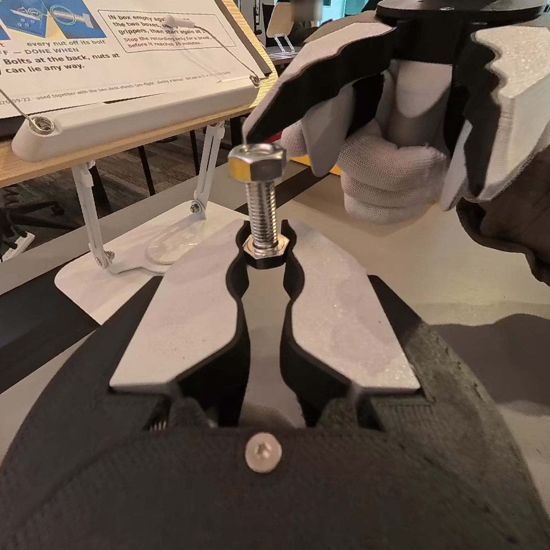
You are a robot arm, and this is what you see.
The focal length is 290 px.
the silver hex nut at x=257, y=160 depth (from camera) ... 8.6 centimetres
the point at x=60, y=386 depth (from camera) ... 6.3 centimetres
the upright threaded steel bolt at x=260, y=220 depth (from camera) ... 10.2 centimetres
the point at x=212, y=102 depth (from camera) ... 23.8 centimetres
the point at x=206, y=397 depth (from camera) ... 7.2 centimetres
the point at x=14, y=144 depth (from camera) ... 15.8 centimetres
